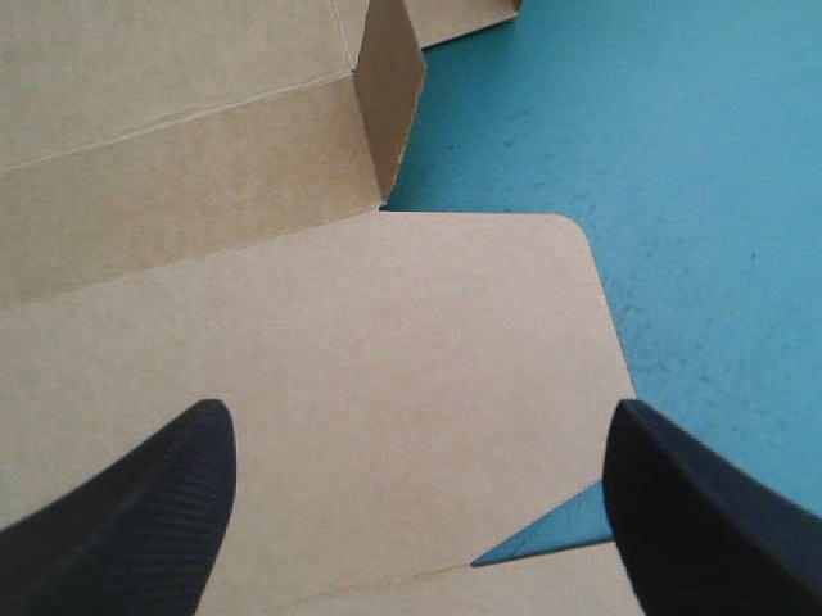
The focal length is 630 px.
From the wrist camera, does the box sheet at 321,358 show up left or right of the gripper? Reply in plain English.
Pretty sure it's left.
